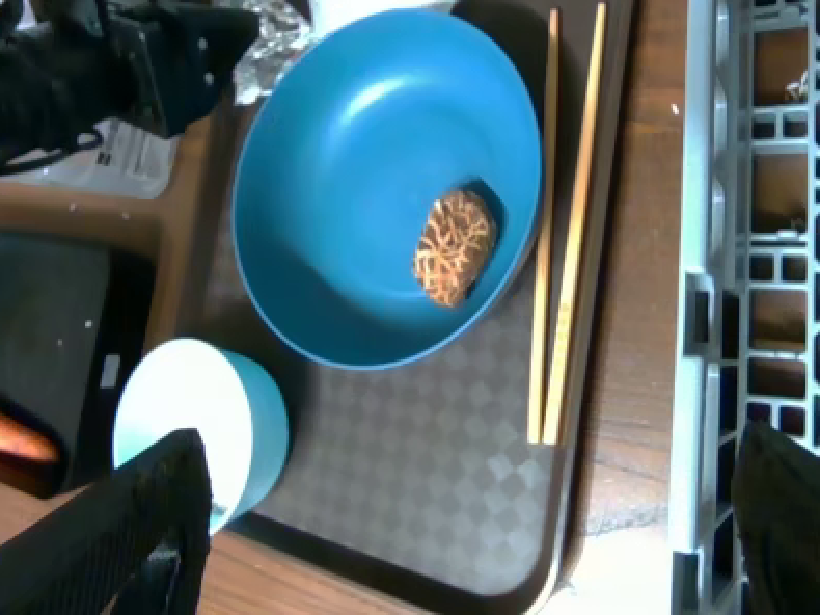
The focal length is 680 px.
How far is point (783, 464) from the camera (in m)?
0.084
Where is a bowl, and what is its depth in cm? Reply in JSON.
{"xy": [397, 123], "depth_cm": 42.6}
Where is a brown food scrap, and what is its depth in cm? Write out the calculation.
Pixel: (457, 237)
Opposite edges: (434, 302), (475, 195)
Size in pixels = √((475 − 434)² + (302 − 195)²) = 115 px
Physical size ≈ 6.3 cm
Depth = focal length × physical size / size in pixels = 680 × 6.3 / 115 = 37.3 cm
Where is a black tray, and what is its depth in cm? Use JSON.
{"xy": [416, 501], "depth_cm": 38.1}
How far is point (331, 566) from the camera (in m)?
0.399
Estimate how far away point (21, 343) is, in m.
0.568
